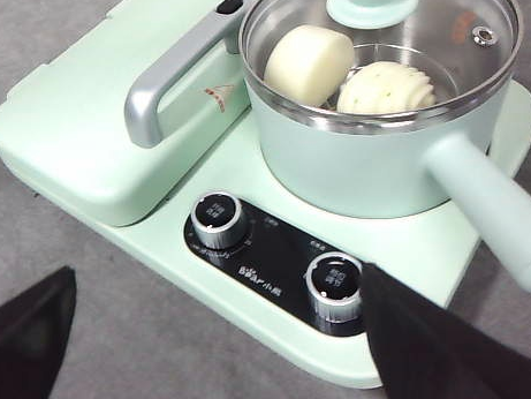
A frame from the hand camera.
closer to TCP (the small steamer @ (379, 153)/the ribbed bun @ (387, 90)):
the small steamer
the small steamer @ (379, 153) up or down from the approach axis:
down
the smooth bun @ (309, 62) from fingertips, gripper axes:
2.3 inches to the right; 0.3 inches up; 8.9 inches forward
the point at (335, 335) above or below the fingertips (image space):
below
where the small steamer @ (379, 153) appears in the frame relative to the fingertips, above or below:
above
